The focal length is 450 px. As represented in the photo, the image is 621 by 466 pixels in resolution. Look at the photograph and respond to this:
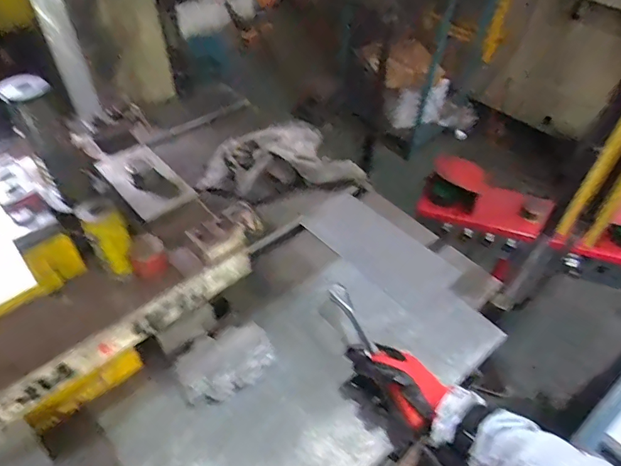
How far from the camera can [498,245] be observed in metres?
1.217

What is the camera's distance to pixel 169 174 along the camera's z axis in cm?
65.1

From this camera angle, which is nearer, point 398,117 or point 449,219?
point 449,219

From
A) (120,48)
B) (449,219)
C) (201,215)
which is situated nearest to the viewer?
(201,215)

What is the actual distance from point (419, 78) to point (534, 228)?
1.498 meters

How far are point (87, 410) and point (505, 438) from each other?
48.8 cm

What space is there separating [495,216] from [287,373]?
2.562 feet

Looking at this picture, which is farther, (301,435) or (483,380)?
(483,380)

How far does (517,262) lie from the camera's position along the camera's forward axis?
124.0 cm

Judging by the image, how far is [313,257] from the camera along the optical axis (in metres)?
0.757

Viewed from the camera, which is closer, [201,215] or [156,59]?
[201,215]

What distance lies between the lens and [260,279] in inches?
28.24

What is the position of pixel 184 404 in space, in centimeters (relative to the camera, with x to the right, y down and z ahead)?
(-16.2, 22.0, 57.9)

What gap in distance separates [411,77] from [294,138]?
1.793 meters

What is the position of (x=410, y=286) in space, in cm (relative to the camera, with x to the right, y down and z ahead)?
(15.6, 8.3, 70.5)

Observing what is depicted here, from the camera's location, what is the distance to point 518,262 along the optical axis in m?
1.239

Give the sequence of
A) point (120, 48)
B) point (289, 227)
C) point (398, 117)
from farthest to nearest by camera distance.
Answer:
point (398, 117) > point (120, 48) > point (289, 227)

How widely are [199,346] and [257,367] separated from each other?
0.081 metres

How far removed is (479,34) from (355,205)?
6.937 feet

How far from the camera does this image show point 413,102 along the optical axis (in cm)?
257.2

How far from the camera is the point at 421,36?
95.85 inches

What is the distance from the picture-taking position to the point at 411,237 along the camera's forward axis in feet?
2.616

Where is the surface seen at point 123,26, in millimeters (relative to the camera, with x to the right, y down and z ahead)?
(-374, -413, 903)
